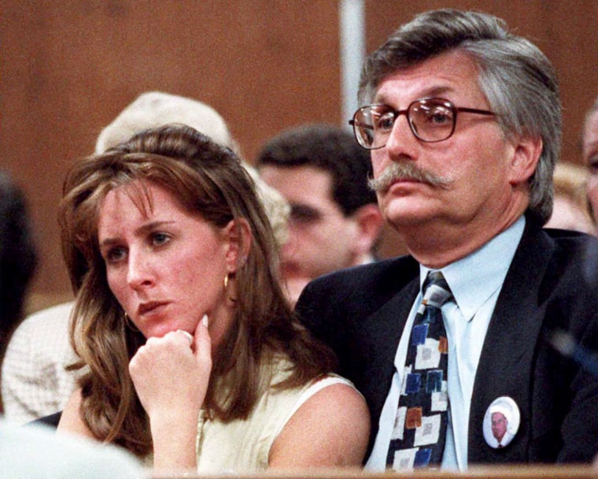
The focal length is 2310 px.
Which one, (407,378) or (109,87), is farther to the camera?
(109,87)

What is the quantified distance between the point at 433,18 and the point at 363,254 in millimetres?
2921

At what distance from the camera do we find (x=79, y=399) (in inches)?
175

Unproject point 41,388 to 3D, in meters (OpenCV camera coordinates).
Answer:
(-0.60, 0.34, 5.34)

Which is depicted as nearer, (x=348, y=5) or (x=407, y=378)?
(x=407, y=378)

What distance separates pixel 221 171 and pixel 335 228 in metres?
2.79

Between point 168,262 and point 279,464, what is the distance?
1.51 ft

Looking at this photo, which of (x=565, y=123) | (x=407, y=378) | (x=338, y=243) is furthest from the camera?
(x=565, y=123)

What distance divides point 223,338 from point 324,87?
16.1 ft

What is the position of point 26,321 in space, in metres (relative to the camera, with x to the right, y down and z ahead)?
(-0.66, 0.20, 5.56)

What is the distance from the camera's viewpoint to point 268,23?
927 cm

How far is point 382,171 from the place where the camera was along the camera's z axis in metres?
4.34

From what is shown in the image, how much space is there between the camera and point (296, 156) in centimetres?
732

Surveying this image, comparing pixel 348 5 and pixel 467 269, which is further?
pixel 348 5

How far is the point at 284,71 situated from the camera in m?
9.28

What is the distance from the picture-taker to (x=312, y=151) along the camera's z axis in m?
7.32

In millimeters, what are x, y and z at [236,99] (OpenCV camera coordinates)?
(-253, -565, 9320)

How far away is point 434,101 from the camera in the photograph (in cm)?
425

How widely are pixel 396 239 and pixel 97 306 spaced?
14.1 feet

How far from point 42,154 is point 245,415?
5.32 meters

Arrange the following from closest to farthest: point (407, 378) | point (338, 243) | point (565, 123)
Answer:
1. point (407, 378)
2. point (338, 243)
3. point (565, 123)

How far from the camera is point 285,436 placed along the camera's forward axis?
4.12 m

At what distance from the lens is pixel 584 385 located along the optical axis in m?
3.72
